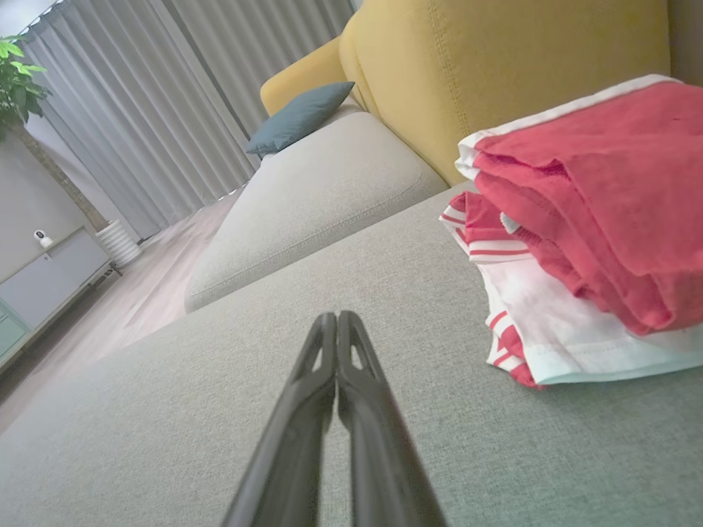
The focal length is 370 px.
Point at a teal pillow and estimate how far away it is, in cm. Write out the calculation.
Position in the image: (311, 107)
Endpoints: (256, 154), (343, 82)
Size in the image = √((343 − 256)² + (154 − 82)²) = 113 px
Actual size ≈ 53.1 cm
Distance from the camera = focal length × actual size ÷ size in the image = 370 × 53.1 ÷ 113 = 173.9 cm
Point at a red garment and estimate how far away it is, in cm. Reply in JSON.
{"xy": [650, 185], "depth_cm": 14.1}
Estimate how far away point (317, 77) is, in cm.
255.6
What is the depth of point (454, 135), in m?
0.545
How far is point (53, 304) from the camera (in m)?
2.383
